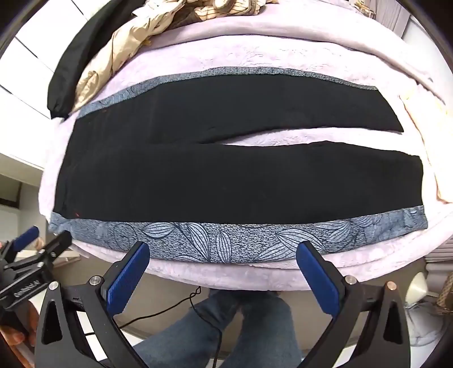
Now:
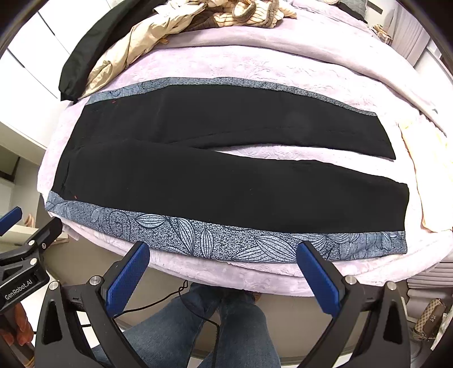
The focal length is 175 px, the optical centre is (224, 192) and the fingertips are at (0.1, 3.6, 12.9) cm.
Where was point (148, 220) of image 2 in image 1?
[156, 229]
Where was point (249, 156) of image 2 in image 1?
[256, 145]
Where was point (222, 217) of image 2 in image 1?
[237, 217]
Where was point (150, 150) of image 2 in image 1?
[148, 153]
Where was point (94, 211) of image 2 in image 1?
[98, 227]
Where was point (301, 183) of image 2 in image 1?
[316, 167]
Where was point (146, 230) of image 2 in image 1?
[155, 241]
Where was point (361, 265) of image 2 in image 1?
[387, 246]
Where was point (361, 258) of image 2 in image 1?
[385, 239]
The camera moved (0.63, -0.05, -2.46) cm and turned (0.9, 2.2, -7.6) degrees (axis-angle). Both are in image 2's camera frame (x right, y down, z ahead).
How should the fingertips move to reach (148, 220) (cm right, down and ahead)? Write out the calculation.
Match in image 1: (156, 229)
Lens distortion: small
With the camera's turn undone = (156, 229) rotated by (-0.9, -2.2, 7.6) degrees = (143, 223)
Shift in x = 143 - 148 = -5 px, too small to triangulate
Estimated depth ≈ 23.8 cm
Right of the camera ≈ -11.1 cm
Down from the camera ≈ 4.1 cm
Offset = (right, down, depth) - fingertips = (-11.1, 4.1, 23.8) - (0.1, 3.6, 12.9) = (-11.2, 0.5, 10.9) cm
Would the fingertips close on that exact spot? no
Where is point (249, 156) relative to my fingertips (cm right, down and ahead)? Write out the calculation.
Match in image 1: (256, 145)
Lens distortion: small
With the camera's turn undone = (256, 145) rotated by (-0.9, -2.2, 7.6) degrees = (255, 152)
Shift in x = 255 - 249 = 6 px, too small to triangulate
Estimated depth ≈ 28.2 cm
Right of the camera ≈ 4.2 cm
Down from the camera ≈ -6.0 cm
Offset = (right, down, depth) - fingertips = (4.2, -6.0, 28.2) - (0.1, 3.6, 12.9) = (4.1, -9.6, 15.3) cm
Would the fingertips close on that exact spot? no
